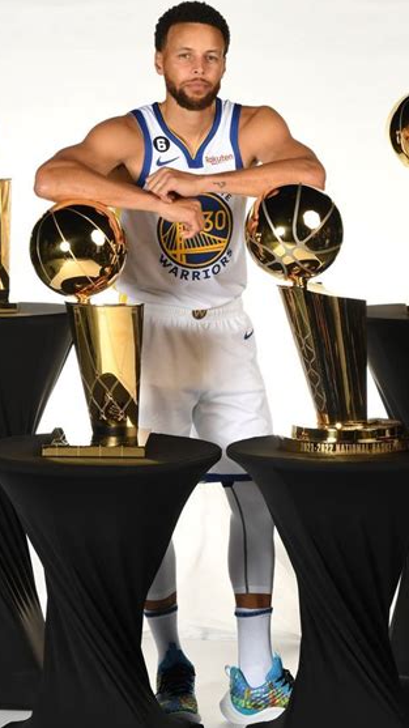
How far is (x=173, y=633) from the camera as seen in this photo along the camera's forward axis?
3.85 metres

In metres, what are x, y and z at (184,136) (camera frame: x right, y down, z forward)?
(-0.04, -0.50, 3.76)

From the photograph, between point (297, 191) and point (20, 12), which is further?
point (20, 12)

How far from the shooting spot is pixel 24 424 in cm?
378

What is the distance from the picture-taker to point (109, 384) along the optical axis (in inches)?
130

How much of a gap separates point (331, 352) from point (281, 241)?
0.77ft

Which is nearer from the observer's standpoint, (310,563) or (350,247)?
(310,563)

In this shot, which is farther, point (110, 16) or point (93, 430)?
point (110, 16)

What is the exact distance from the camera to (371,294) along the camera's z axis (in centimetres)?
542

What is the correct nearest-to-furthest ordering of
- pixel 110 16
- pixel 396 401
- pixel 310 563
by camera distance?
pixel 310 563
pixel 396 401
pixel 110 16

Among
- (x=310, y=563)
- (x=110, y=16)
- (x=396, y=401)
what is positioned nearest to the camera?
(x=310, y=563)

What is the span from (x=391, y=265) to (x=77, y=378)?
1.05 m

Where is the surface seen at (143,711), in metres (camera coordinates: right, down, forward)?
(-0.12, 0.67, 3.31)

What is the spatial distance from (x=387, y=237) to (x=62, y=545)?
2480 millimetres

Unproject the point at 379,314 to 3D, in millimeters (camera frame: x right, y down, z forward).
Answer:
(393, -111, 3854)

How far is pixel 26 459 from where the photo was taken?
318cm

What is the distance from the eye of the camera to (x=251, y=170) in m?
3.59

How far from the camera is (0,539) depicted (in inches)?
152

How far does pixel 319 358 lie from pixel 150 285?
1.98 ft

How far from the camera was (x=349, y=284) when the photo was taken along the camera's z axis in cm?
541

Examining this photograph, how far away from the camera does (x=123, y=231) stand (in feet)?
11.5

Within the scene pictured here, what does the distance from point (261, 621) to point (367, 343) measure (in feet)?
2.11

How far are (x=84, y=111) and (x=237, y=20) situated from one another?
56 centimetres
